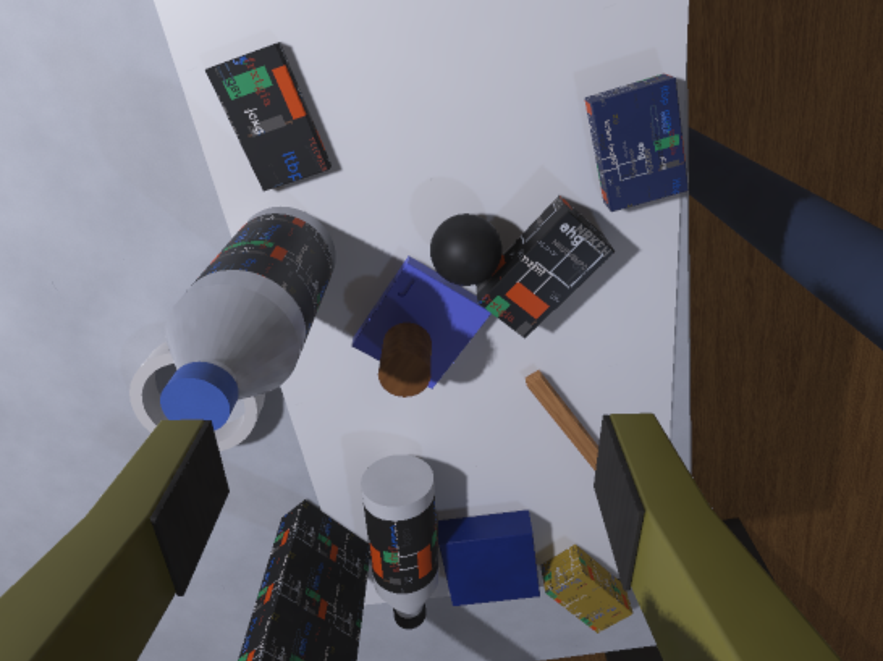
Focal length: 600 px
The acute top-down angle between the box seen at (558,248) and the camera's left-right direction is 50°.
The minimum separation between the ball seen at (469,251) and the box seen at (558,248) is 0.5cm.
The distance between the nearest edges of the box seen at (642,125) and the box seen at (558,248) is 1.6cm.
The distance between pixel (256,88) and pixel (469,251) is 16.1cm.
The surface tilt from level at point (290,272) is 90°.
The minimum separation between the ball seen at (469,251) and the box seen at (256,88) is 7.8cm.
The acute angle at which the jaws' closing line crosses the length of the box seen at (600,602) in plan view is 48°.
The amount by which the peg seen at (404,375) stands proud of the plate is 4.2cm.
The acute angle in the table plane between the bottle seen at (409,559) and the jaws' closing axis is 89°.
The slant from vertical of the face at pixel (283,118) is 90°.
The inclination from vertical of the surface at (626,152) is 90°.
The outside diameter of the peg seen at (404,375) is 3.5cm.
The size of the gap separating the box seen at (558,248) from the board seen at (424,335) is 0.6cm.
